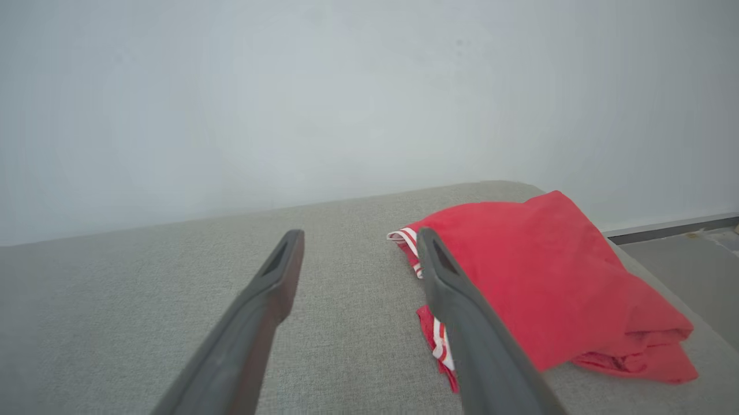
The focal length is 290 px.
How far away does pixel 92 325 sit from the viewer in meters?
0.274

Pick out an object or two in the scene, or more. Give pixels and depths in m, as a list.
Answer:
- floor strip (681, 253): 0.779 m

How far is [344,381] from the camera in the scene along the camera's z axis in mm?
218

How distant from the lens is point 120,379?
228 mm

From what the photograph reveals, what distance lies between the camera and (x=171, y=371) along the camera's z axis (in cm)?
23.1

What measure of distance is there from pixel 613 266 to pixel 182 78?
2.077 ft

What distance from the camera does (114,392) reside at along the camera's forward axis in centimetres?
22.0

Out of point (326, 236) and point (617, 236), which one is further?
point (617, 236)

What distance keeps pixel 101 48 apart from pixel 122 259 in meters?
0.345

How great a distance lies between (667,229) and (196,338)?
3.836 feet

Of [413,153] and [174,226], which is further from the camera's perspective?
[413,153]

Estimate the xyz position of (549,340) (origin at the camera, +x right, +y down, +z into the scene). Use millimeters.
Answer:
(128, 79, 198)

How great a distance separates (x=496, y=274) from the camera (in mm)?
226

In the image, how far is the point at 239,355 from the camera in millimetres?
64

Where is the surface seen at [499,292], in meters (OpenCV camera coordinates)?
(0.100, 0.049, 0.217)

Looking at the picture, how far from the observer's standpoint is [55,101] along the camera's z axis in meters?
0.456

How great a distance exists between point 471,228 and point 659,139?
0.683 meters

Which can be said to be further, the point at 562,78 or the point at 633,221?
the point at 633,221
